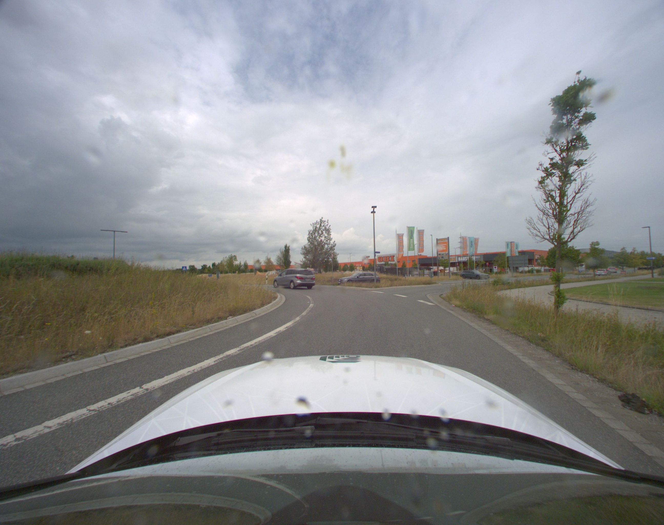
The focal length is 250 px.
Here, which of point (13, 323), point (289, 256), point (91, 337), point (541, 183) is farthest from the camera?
point (289, 256)

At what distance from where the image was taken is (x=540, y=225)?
629 centimetres

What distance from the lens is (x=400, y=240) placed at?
4376 cm

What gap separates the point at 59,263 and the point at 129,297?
443 centimetres

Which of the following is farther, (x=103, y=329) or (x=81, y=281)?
(x=81, y=281)

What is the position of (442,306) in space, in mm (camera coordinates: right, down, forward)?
(4162, 1764, 9822)

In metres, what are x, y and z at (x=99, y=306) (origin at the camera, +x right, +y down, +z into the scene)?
(-6.02, 1.14, 6.31)

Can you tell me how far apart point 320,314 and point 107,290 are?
22.5 ft

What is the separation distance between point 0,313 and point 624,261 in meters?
73.4

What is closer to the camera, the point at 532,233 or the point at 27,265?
the point at 532,233

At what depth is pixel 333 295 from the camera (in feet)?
46.2

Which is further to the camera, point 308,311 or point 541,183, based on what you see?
point 308,311

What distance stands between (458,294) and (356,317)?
19.5ft

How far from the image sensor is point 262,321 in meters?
7.15

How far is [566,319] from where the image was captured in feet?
19.5

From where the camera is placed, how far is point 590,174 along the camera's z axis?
226 inches

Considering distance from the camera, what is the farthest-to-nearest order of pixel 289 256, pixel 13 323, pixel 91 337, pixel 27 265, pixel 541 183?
pixel 289 256 → pixel 27 265 → pixel 541 183 → pixel 13 323 → pixel 91 337

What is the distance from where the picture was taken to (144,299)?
8.07 metres

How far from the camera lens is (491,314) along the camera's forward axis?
24.5ft

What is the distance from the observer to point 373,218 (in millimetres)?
22826

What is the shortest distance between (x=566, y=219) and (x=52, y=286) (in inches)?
572

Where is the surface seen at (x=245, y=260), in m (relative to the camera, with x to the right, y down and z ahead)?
(-28.99, -0.04, 79.10)

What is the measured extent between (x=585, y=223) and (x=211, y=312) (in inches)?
392
